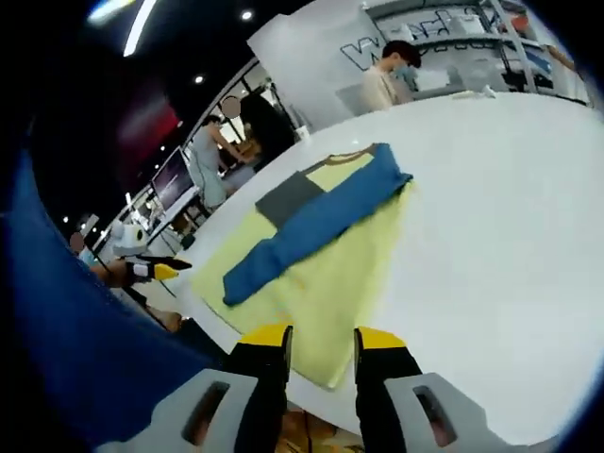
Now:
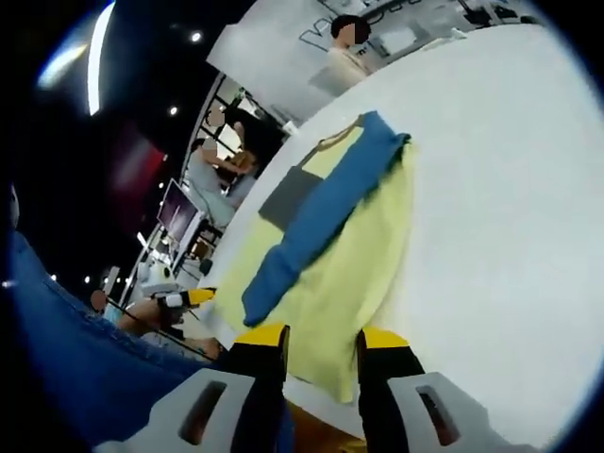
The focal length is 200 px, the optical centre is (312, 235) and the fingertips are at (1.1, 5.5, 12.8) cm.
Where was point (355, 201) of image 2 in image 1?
[350, 221]
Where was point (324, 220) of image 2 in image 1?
[318, 229]
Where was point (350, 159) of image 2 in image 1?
[354, 182]
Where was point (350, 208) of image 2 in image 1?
[345, 225]
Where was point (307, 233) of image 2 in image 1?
[299, 236]
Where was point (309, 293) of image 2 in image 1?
[292, 288]
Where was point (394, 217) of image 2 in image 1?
[383, 244]
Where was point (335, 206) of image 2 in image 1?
[331, 220]
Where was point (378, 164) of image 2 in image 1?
[379, 194]
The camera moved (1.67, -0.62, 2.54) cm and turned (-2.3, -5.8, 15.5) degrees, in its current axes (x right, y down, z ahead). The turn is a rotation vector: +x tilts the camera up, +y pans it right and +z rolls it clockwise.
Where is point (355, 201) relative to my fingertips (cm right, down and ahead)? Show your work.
Same point in image 1: (350, 221)
Lens distortion: small
Without the rotation = (350, 221) rotated by (2.3, 5.8, -15.5) degrees = (365, 200)
Parallax in x = 365 - 355 = 10 px
Pixels from centre = 365 - 312 = 53 px
Depth = (focal length * move right - pixels from centre * move ahead) / parallax = (200 * 1.67 - 53 * 2.54) / 10 = (334 - 134.62) / 10 = 199.38 / 10 = 19.9 cm
Right of the camera = (x - centre x) * depth / focal length = (355 - 312) * 19.9 / 200 = 4.3 cm
Down from the camera = (y - centre y) * depth / focal length = (201 - 235) * 19.9 / 200 = -3.4 cm
Offset = (right, down, depth) - fingertips = (4.3, -3.4, 19.9) - (1.1, 5.5, 12.8) = (3.2, -8.9, 7.1) cm
If I closed now, would that point be between the fingertips? no
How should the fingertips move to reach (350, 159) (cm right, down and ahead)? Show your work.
Same point in image 1: (354, 182)
Lens distortion: too large to triangulate
Depth by eye: about 27.3 cm
Right of the camera: about 5.5 cm
Down from the camera: about -11.0 cm
Offset = (right, down, depth) - fingertips = (5.5, -11.0, 27.3) - (1.1, 5.5, 12.8) = (4.4, -16.5, 14.5) cm
If I closed now, would that point be between the fingertips? no
